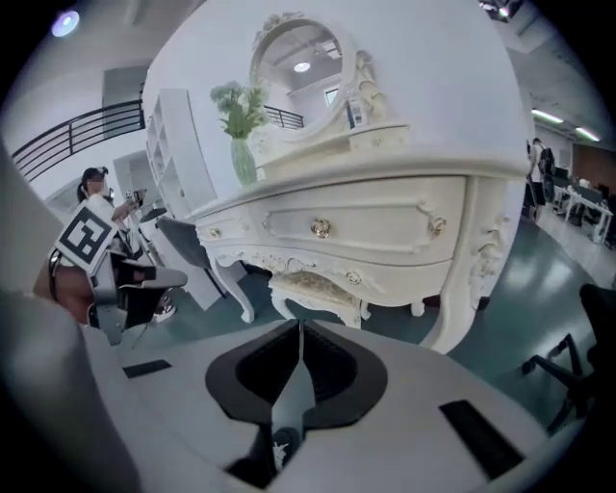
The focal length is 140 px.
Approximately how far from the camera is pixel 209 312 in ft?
3.418

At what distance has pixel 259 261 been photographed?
16.23 inches

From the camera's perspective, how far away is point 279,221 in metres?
0.294

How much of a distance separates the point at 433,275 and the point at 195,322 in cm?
149.4

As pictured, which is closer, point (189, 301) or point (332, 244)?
point (332, 244)

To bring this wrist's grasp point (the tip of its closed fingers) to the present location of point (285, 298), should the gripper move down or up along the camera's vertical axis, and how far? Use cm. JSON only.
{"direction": "down", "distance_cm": 14.5}

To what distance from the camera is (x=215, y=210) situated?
1.286 ft

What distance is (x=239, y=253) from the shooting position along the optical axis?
0.453 metres

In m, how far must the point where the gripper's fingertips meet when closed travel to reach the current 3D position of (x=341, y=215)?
0.146

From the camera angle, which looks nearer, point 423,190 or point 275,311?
point 423,190

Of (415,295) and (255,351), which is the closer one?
(255,351)

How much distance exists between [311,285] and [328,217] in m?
0.310

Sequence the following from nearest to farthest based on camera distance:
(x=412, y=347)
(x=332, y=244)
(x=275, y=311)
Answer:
(x=412, y=347)
(x=332, y=244)
(x=275, y=311)

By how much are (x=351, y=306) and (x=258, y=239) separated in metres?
0.322

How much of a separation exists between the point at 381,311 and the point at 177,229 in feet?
3.979

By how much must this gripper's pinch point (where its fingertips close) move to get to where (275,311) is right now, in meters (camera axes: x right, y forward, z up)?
(-0.208, 0.835, -0.390)

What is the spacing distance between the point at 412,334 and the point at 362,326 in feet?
0.863

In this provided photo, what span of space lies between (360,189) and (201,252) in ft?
2.752

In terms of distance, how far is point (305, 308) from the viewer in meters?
0.904

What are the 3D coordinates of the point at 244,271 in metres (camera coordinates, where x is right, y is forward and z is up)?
(-0.634, 1.408, -0.244)

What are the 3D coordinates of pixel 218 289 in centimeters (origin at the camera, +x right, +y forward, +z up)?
(-76.5, 112.5, -36.6)

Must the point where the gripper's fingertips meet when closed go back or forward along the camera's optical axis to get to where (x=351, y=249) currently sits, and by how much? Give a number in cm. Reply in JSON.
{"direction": "forward", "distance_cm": 11.4}

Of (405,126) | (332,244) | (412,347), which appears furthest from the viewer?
(405,126)

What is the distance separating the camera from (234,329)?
86.0 cm

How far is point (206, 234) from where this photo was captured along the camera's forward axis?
1.596 feet

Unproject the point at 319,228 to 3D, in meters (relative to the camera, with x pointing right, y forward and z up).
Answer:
(0.019, 0.221, 0.029)

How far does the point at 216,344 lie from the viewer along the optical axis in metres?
0.064
